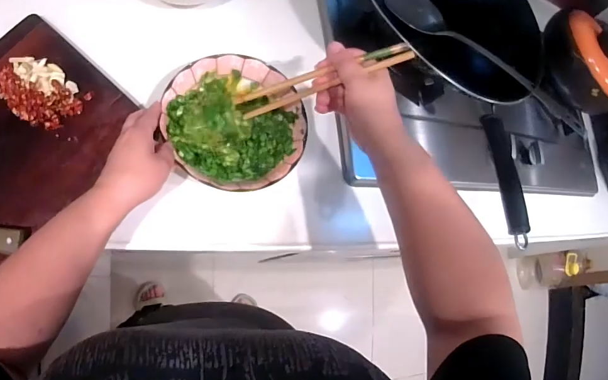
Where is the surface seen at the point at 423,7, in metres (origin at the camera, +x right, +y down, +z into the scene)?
(0.201, -0.282, 0.544)

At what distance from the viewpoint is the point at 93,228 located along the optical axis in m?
0.29

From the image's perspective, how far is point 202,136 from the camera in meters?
0.41

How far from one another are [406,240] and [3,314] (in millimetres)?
352

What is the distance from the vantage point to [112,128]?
42.3cm

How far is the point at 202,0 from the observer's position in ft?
1.73

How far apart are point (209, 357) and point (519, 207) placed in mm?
348

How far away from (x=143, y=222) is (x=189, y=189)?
0.229 feet

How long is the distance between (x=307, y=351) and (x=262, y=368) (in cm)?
3.1

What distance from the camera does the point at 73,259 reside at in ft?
0.89

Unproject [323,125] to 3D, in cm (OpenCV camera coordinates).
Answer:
(2.9, -8.8, 53.0)

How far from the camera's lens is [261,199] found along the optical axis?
486 mm

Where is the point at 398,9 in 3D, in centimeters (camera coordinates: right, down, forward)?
(15.5, -26.8, 53.1)

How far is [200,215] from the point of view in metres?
0.46

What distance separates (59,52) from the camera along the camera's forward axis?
16.33 inches

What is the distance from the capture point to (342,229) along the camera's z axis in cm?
51.5
